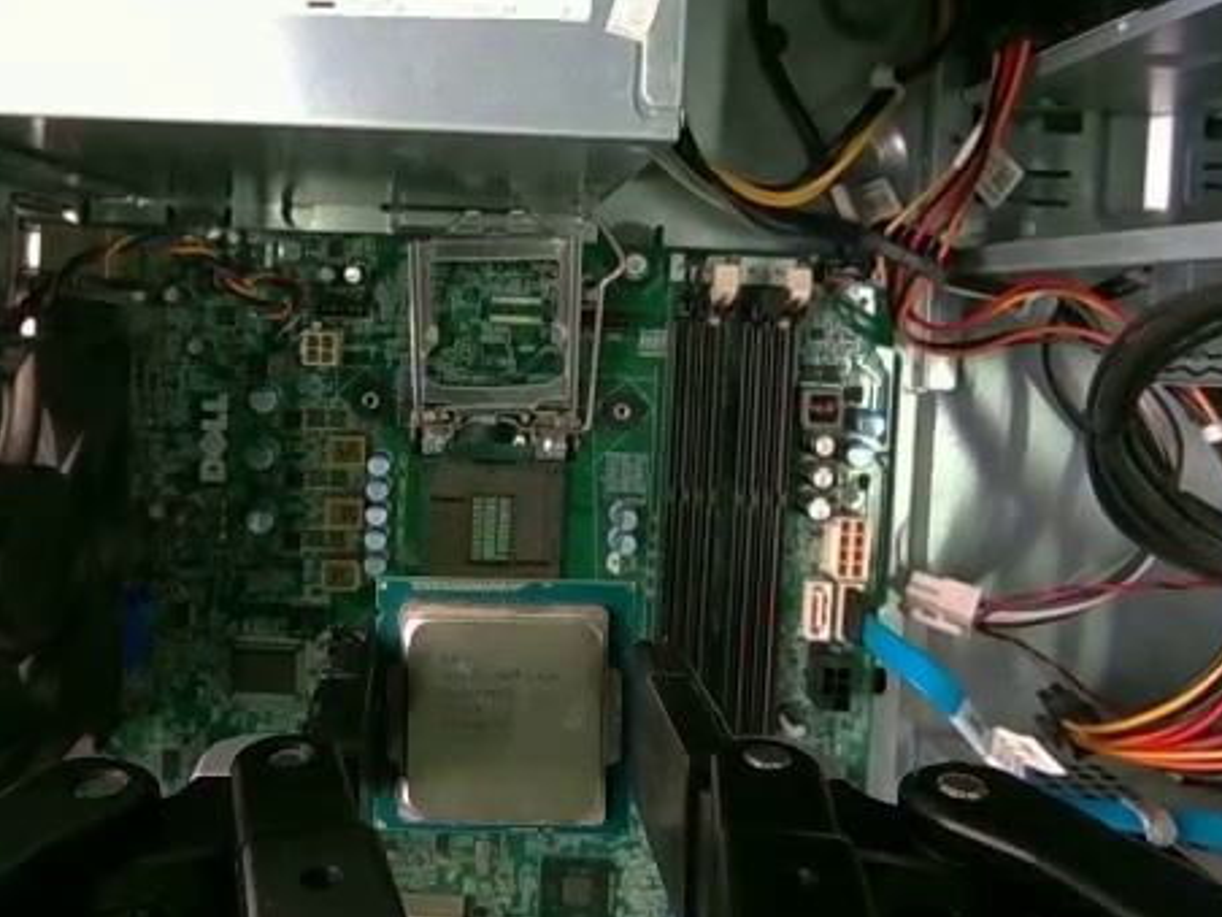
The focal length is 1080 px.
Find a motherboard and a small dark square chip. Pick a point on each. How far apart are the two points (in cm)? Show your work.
Motherboard: at (452, 469), depth ≈ 31.7 cm
Small dark square chip: at (577, 888), depth ≈ 32.3 cm
Gap across the image ≈ 13.3 cm
Depth gap = 32.3 - 31.7 = 0.6 cm
Straight-line distance = √(gap across the image² + depth gap²) = √(13.3² + 0.6²) = 13.3 cm
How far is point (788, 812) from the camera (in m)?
0.10
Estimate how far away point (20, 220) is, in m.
0.28
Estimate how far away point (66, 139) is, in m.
0.20
